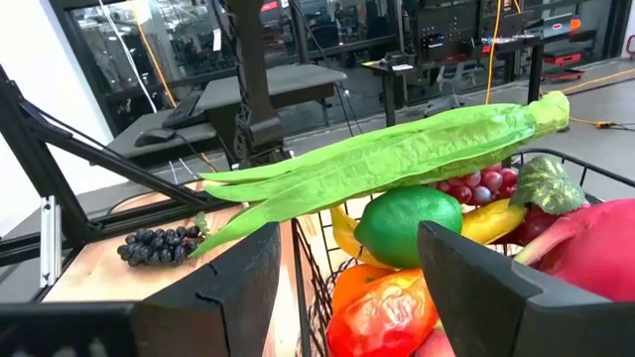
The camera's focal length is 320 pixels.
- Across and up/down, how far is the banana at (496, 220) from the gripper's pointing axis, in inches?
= 5.4 to the right, 2.9 down
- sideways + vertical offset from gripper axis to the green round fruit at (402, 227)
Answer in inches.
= 1.9 to the right, 2.5 down
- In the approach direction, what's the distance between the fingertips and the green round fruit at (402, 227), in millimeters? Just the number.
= 114
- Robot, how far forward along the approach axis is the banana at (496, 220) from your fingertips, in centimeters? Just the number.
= 14.6
